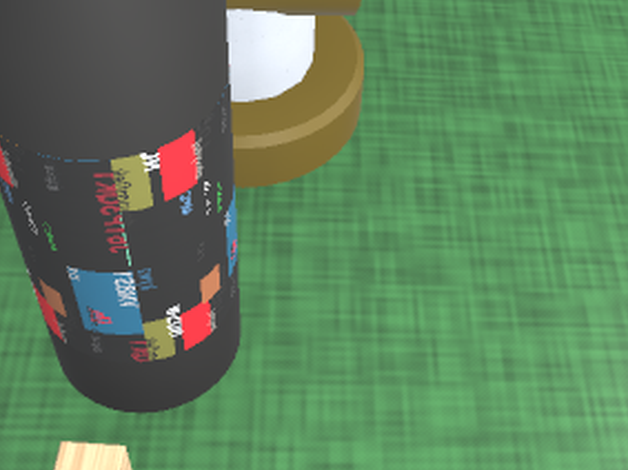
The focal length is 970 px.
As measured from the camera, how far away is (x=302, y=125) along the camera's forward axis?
0.448 m

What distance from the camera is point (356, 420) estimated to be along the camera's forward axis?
0.395 metres

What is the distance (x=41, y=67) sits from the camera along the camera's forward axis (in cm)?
24.9

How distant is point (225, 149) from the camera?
0.312 meters

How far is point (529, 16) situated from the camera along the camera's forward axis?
55.7 cm

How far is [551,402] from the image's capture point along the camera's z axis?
40.3 cm

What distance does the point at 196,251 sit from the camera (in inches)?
12.90

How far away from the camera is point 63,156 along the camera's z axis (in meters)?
0.275

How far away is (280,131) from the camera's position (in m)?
0.445
